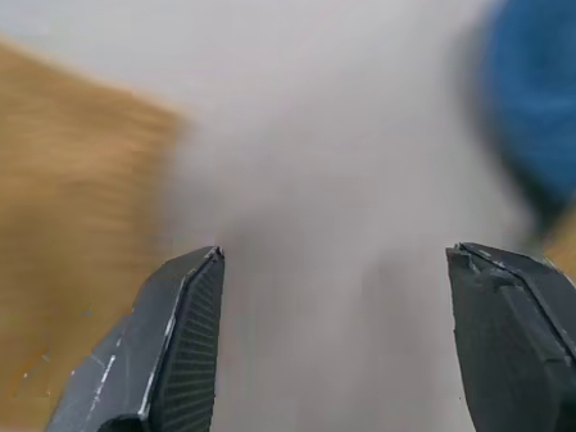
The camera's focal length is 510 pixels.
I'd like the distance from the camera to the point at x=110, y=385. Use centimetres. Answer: 6.1 cm.
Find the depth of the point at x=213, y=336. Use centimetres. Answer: 8.6 cm.
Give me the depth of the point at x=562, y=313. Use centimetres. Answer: 6.6 cm.
